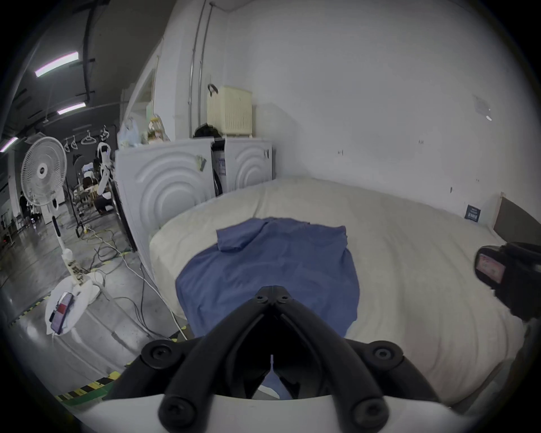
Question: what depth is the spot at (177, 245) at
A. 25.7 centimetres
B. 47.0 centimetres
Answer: B.

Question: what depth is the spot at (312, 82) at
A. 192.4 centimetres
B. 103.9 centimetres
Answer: B.

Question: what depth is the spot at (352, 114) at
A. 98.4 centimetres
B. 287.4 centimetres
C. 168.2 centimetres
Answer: A.

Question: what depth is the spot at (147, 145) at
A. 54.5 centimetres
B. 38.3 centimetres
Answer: A.

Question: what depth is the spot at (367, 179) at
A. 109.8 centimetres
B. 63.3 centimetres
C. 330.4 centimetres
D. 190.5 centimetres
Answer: A.

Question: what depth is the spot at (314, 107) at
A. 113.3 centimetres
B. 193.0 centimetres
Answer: A.

